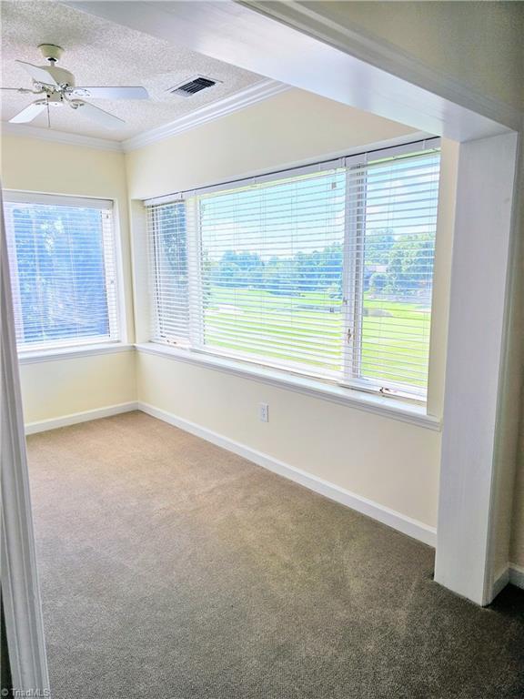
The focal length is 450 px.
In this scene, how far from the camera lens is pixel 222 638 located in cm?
183

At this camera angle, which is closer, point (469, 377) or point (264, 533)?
point (469, 377)

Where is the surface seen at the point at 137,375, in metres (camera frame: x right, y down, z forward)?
(-1.31, 0.27, 4.77)

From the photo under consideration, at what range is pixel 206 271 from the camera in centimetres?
387

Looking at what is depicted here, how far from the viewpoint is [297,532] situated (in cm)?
256

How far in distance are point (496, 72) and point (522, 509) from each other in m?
1.81

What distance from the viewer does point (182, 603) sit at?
2.03 meters

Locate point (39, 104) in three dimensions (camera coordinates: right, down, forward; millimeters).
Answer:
(-1229, -1355, 2500)

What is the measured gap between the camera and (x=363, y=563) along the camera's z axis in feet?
7.50

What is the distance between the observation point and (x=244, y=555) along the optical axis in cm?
237

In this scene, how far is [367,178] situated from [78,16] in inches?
63.8

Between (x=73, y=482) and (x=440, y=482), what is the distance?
2.47 m

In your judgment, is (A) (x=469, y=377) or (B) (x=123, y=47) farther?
(B) (x=123, y=47)

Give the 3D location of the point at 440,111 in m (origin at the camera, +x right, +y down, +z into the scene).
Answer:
(0.59, -0.78, 1.49)

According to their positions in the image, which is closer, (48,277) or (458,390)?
(458,390)

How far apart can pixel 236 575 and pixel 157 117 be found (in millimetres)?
3296

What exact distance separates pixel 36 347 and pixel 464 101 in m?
3.98

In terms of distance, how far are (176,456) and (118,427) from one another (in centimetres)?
97

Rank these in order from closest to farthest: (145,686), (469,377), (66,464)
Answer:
(145,686), (469,377), (66,464)

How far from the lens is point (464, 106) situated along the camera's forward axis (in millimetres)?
1445

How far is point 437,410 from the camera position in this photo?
2352mm

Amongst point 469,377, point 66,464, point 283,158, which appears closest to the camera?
point 469,377

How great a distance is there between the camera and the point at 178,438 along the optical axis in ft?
13.1
